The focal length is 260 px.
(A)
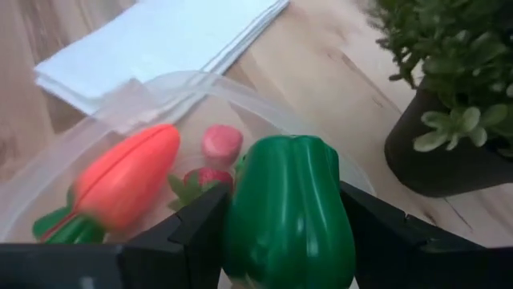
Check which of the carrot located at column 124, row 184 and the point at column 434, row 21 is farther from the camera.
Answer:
The carrot located at column 124, row 184.
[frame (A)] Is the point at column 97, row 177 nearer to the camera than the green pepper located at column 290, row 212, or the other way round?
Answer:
The green pepper located at column 290, row 212.
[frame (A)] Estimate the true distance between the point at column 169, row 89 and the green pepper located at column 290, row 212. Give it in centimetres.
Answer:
15.9cm.
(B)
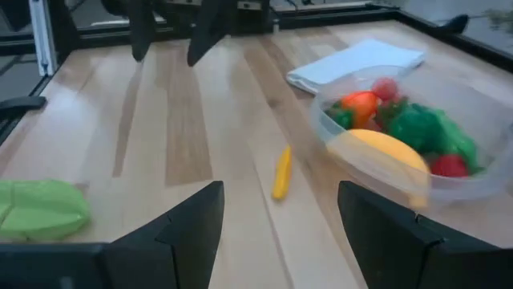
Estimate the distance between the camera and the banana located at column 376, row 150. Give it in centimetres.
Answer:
21.1cm.
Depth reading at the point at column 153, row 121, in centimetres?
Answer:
32.4cm.
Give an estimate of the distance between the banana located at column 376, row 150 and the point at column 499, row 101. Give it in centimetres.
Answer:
28.3cm.
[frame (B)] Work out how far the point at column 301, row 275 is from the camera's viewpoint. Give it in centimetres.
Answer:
18.5cm.
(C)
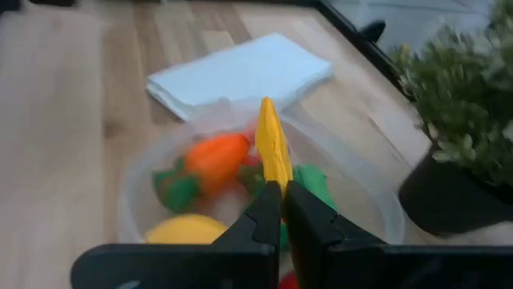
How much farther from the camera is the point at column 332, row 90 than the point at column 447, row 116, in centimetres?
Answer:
20.0cm.
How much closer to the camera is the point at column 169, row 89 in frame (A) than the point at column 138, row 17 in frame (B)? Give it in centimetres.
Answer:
5.0cm.
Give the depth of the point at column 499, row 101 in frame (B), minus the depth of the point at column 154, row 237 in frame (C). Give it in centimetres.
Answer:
20.0cm.
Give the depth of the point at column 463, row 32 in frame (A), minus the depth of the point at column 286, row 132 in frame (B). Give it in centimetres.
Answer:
-21.6cm.
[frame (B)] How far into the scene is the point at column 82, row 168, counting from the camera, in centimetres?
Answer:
26.5cm.
